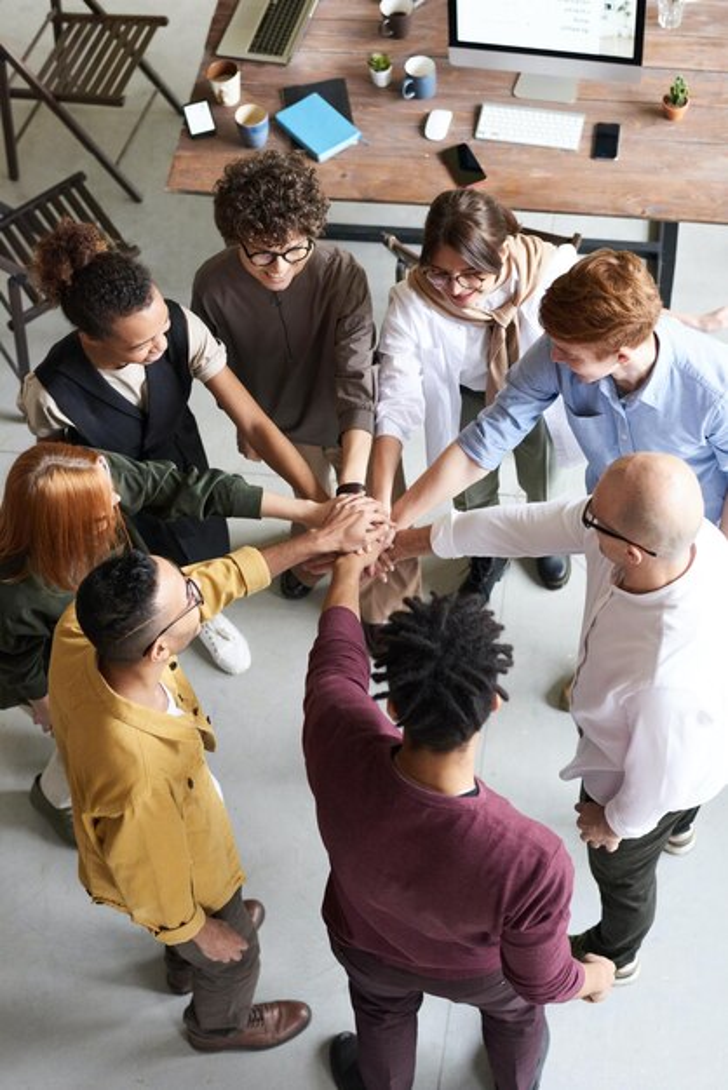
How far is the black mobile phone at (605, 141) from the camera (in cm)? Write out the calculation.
Opposite edges: (605, 122), (605, 160)
Real size across the view ≈ 11.6 cm
Size in pixels = 160 − 122 = 38 px
Focal length ≈ 1240 px
Depth = focal length × real size / size in pixels = 1240 × 11.6 / 38 = 378.5 cm
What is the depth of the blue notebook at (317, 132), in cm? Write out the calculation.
Opposite edges: (291, 104), (345, 150)
Real size across the view ≈ 21.9 cm
Size in pixels = √((345 − 291)² + (150 − 104)²) = 71 px
Depth = focal length × real size / size in pixels = 1240 × 21.9 / 71 = 382.5 cm
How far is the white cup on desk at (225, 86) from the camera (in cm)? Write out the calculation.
Opposite edges: (224, 59), (224, 107)
Real size across the view ≈ 15.3 cm
Size in pixels = 107 − 59 = 48 px
Depth = focal length × real size / size in pixels = 1240 × 15.3 / 48 = 395.2 cm
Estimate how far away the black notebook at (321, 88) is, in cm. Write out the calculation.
Opposite edges: (280, 92), (351, 107)
Real size across the view ≈ 23.1 cm
Size in pixels = √((351 − 280)² + (107 − 92)²) = 73 px
Depth = focal length × real size / size in pixels = 1240 × 23.1 / 73 = 392.4 cm
